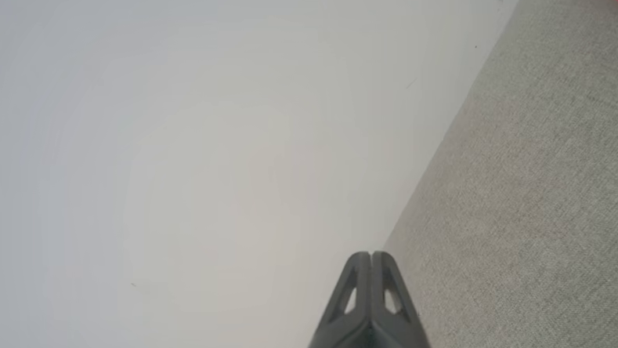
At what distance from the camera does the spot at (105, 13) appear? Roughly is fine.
Estimated at 46 cm.
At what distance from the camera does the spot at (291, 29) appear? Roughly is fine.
Estimated at 48 cm.
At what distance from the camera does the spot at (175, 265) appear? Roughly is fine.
Estimated at 60 cm.
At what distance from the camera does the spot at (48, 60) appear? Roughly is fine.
Estimated at 48 cm.
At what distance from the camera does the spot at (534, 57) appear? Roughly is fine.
Estimated at 26 cm.
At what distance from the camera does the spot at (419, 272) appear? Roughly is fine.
Estimated at 31 cm.
